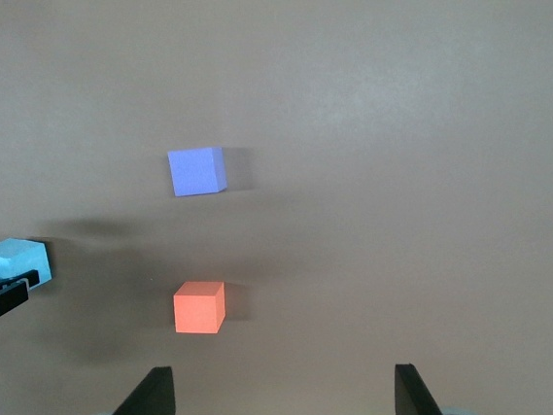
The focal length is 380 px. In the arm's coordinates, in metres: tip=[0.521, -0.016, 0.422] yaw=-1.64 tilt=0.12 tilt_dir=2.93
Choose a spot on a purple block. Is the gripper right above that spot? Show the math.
Purple block: pixel (196, 171)
Spot straight below the gripper: (304, 210)
Offset right in the picture ≈ -0.142 m
Offset up in the picture ≈ 0.064 m
Picture right, in the arm's axes = (cos(yaw), sin(yaw)) = (cos(-1.64), sin(-1.64)) = (-0.069, -0.998)
Picture up, in the arm's axes = (-sin(yaw), cos(yaw)) = (0.998, -0.069)
Move = offset right × picture right + offset up × picture up = -0.142 × (-0.069, -0.998) + 0.064 × (0.998, -0.069) = (0.074, 0.137) m
New position = tip + move = (0.521, -0.016) + (0.074, 0.137) = (0.595, 0.121) m
Distance to move = √(0.074² + 0.137²) = 0.156 m
Lined up (within 0.02 m)? 0.156 ≥ 0.02, so no
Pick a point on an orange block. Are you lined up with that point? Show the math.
Orange block: pixel (200, 306)
Spot straight below the gripper: (304, 210)
Offset right in the picture ≈ -0.153 m
Offset up in the picture ≈ -0.131 m
Picture right, in the arm's axes = (cos(yaw), sin(yaw)) = (cos(-1.64), sin(-1.64)) = (-0.069, -0.998)
Picture up, in the arm's axes = (-sin(yaw), cos(yaw)) = (0.998, -0.069)
Move = offset right × picture right + offset up × picture up = -0.153 × (-0.069, -0.998) + (-0.131) × (0.998, -0.069) = (-0.120, 0.162) m
New position = tip + move = (0.521, -0.016) + (-0.120, 0.162) = (0.401, 0.146) m
Distance to move = √((-0.120)² + 0.162²) = 0.202 m
Lined up (within 0.02 m)? 0.202 ≥ 0.02, so no
